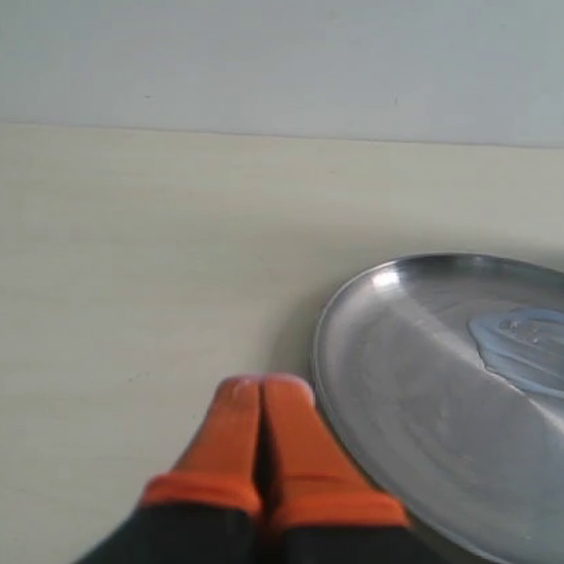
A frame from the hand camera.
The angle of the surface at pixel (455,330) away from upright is 89 degrees.
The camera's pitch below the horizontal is 35 degrees.
